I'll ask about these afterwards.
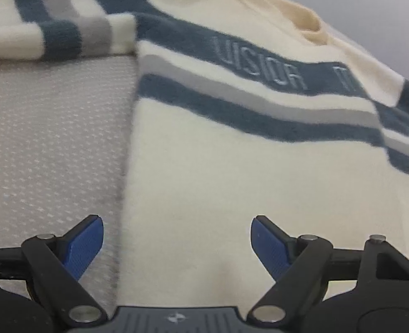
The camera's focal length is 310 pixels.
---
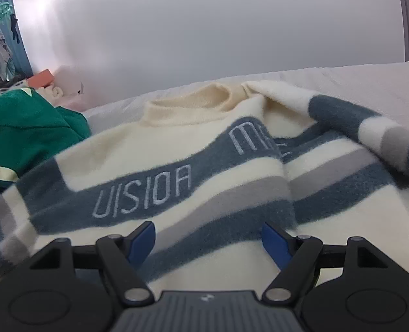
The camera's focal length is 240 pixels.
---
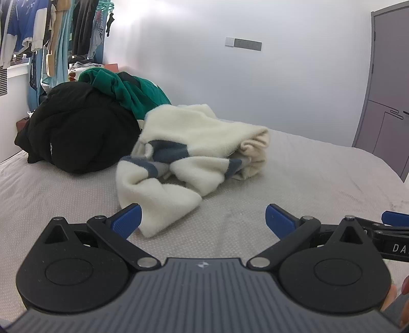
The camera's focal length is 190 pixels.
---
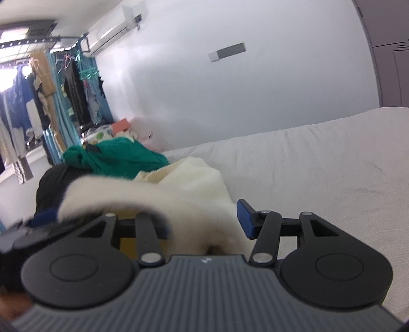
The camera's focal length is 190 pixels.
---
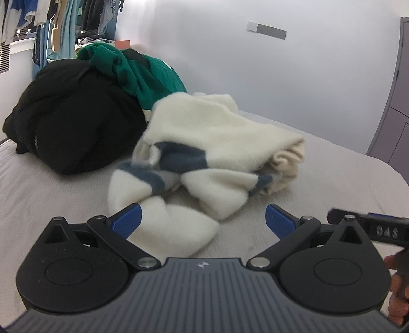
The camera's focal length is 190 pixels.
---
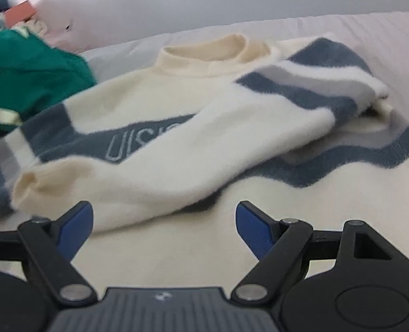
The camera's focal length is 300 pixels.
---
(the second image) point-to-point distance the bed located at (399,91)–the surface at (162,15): 148.6 centimetres.
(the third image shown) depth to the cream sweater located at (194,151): 43.5 centimetres.
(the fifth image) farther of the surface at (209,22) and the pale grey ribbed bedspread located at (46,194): The surface at (209,22).
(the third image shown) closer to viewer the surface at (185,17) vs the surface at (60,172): The surface at (60,172).
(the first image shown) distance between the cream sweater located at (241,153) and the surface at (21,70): 21.7 centimetres.
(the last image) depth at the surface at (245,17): 154.4 centimetres.
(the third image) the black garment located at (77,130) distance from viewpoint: 40.4 centimetres.
